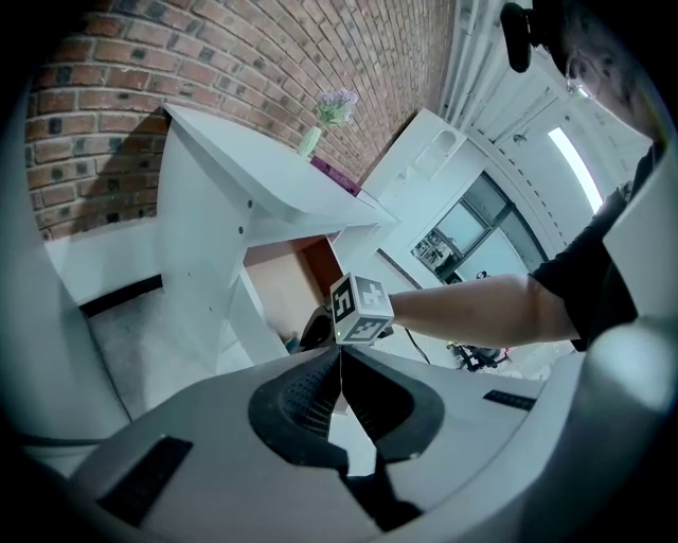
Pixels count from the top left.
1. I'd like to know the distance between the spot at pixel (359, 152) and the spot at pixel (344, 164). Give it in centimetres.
Roughly 19.5 centimetres.
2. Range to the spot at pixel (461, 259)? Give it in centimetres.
Roughly 281.7 centimetres.
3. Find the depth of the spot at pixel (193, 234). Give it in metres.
Roughly 0.217 metres.
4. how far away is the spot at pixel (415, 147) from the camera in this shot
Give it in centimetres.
Roughly 136.3 centimetres.
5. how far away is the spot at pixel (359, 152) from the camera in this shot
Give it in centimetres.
Roughly 124.9 centimetres.
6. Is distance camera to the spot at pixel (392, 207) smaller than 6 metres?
Yes.
